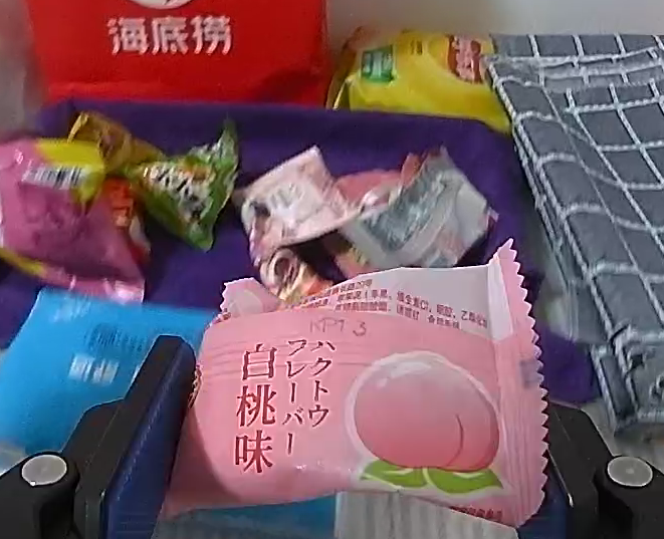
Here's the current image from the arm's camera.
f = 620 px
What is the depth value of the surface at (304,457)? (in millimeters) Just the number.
90
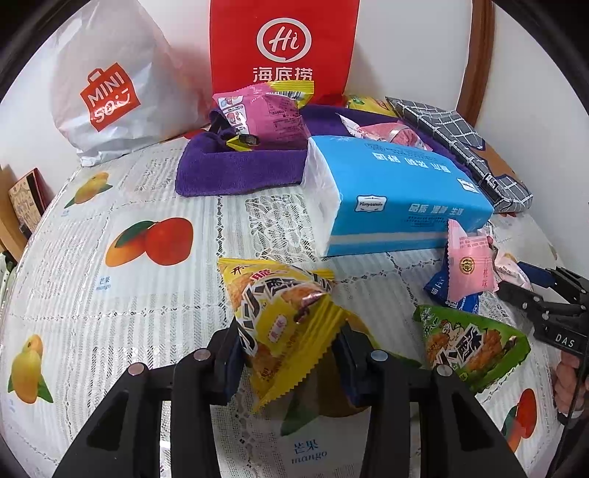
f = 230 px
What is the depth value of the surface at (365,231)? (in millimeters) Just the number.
138
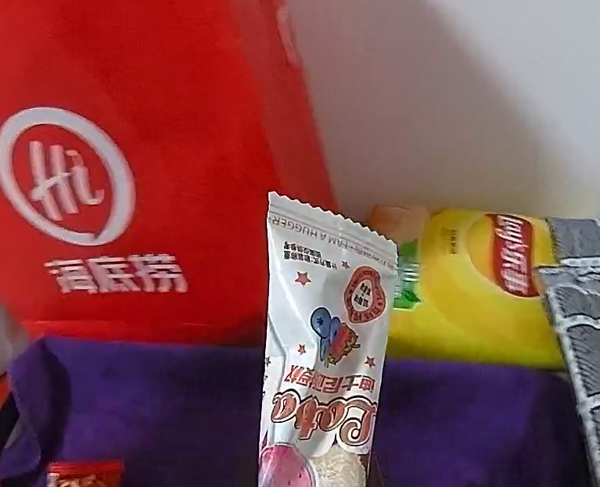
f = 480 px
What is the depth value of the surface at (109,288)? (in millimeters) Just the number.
266
